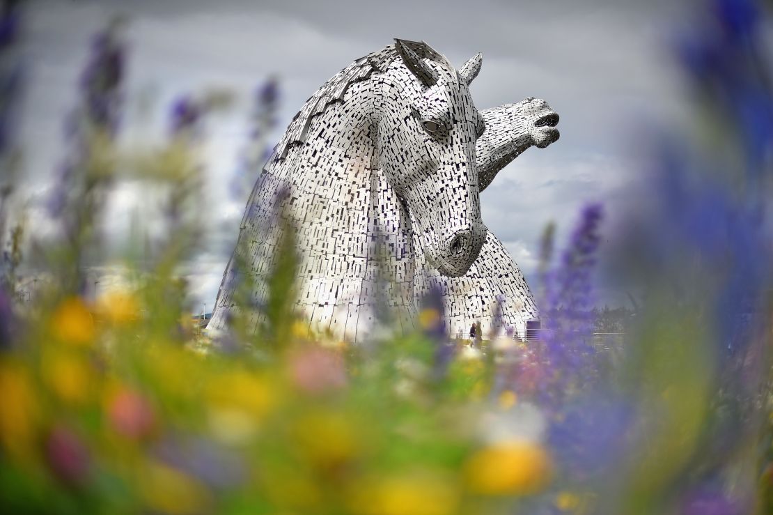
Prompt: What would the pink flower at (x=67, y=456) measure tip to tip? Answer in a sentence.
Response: It measures roughly 32 mm.

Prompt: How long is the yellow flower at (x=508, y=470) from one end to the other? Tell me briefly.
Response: Maybe 45 mm.

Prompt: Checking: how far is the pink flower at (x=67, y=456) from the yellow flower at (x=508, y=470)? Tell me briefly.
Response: About 228 mm.

